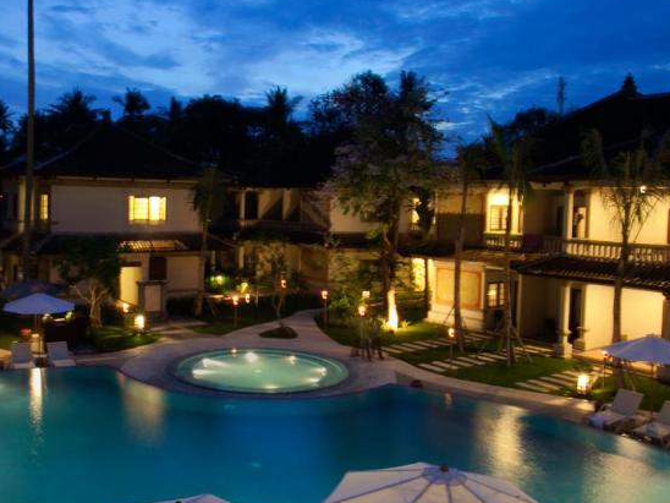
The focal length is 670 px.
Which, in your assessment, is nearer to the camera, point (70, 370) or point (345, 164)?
point (70, 370)

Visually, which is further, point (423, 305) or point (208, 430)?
point (423, 305)

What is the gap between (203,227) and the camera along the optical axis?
31158 mm

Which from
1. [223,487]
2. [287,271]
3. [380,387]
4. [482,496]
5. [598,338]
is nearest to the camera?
[482,496]

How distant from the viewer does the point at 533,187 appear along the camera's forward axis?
89.7 ft

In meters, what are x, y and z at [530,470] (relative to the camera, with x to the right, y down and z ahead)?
(4.05, 4.59, 14.66)

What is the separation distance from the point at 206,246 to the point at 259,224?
7694 millimetres

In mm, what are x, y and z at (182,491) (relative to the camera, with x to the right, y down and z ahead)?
(-2965, 4635, 12843)

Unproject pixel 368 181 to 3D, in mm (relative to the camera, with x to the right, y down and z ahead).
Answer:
(1293, -2802, 26886)

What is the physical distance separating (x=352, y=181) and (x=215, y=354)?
29.9ft

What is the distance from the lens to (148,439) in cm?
1538

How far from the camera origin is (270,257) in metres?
33.1

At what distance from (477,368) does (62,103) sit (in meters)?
48.3

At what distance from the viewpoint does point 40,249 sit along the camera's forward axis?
27170 millimetres

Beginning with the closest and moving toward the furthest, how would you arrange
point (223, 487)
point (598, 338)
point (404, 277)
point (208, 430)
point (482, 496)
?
point (482, 496), point (223, 487), point (208, 430), point (598, 338), point (404, 277)

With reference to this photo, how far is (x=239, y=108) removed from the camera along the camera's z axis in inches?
2288

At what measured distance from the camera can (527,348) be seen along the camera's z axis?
82.0ft

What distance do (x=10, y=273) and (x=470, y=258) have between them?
21.6 meters

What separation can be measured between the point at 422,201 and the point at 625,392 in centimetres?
1482

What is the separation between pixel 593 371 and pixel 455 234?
10.7 metres

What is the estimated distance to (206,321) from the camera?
28.6 metres

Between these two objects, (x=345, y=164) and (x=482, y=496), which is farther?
(x=345, y=164)

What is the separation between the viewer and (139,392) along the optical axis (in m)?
18.7
